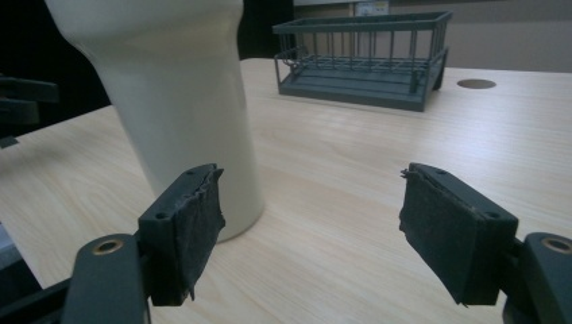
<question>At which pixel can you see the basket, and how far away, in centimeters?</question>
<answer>364,61, 48 centimeters</answer>
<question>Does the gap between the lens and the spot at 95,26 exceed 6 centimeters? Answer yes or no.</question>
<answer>yes</answer>
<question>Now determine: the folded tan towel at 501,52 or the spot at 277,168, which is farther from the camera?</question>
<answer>can't see any folded tan towel</answer>
